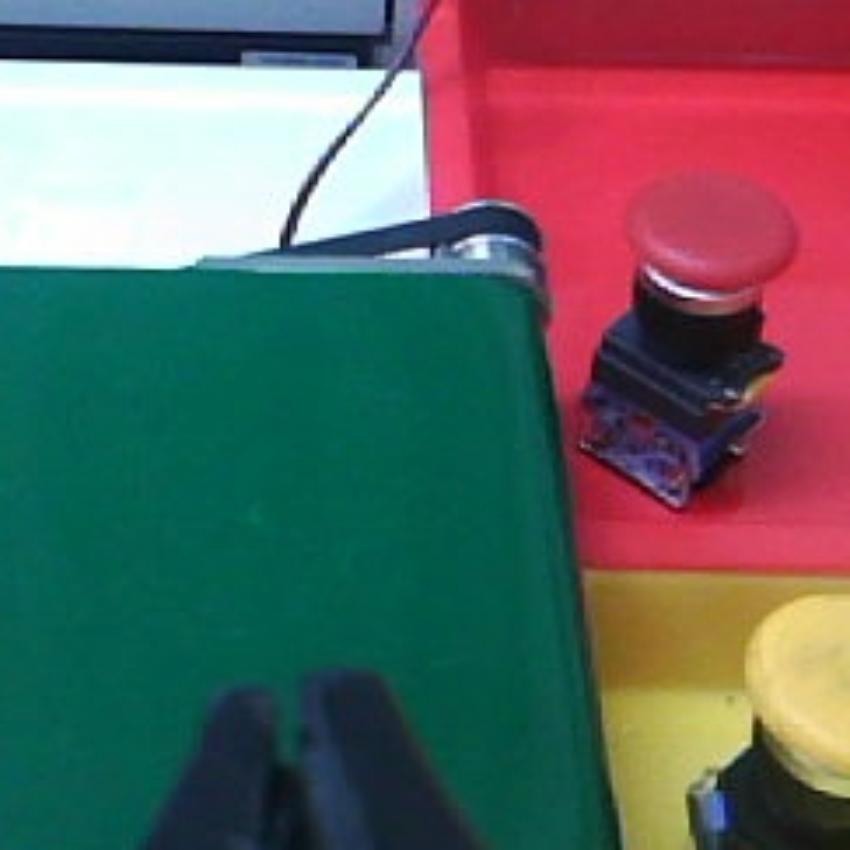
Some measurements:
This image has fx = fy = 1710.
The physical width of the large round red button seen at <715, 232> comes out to four centimetres.
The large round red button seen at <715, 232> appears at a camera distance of thirty-eight centimetres.
